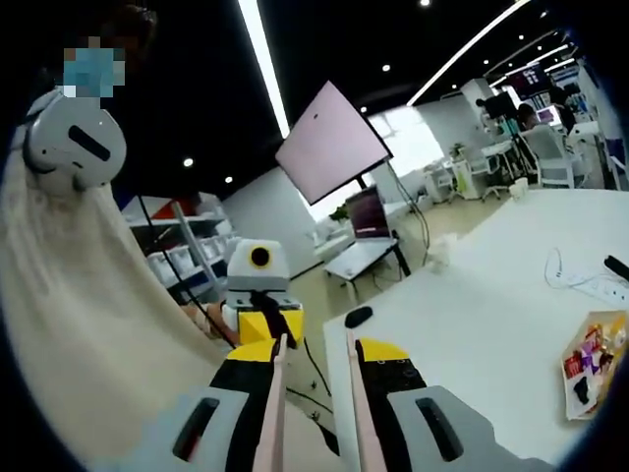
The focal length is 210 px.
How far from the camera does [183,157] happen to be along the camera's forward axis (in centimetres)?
274.7

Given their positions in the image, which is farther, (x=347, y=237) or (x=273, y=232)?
(x=273, y=232)

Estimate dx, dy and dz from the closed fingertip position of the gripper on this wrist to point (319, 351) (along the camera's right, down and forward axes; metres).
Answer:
(0.006, 0.975, 1.677)

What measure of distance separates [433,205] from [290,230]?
136.07 inches

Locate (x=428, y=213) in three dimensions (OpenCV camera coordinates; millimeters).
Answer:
(2393, -645, 4071)

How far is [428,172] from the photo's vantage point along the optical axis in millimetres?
4003

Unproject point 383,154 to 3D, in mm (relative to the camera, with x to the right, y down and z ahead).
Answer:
(221, -299, 634)

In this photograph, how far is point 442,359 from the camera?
320 mm

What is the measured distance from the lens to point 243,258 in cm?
23.5

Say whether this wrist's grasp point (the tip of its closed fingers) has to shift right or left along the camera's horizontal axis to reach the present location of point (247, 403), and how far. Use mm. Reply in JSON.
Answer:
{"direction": "left", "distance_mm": 35}

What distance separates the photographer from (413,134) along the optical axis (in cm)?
455.1

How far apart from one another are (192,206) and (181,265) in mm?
1627

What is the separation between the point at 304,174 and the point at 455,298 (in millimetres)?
854

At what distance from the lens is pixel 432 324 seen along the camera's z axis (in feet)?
1.419

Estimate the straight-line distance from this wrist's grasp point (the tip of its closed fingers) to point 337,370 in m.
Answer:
0.438

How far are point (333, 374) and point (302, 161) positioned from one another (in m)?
0.880

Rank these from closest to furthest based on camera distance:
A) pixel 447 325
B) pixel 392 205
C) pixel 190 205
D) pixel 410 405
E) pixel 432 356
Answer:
pixel 410 405 → pixel 432 356 → pixel 447 325 → pixel 392 205 → pixel 190 205

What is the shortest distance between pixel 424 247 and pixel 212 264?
109.99 inches

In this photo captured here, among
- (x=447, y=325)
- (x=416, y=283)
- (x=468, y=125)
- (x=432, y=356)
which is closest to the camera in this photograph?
(x=432, y=356)

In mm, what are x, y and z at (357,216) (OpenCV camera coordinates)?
(200, -136, 1051)

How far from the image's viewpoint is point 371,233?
0.948 meters

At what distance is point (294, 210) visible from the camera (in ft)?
15.136

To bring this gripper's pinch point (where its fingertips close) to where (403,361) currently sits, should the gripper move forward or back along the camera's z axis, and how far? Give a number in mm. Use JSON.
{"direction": "back", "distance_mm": 54}

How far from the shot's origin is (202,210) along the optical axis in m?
2.812

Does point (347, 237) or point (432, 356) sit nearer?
point (432, 356)

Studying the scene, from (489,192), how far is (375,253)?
376.2 cm

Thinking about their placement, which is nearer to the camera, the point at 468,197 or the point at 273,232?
the point at 468,197
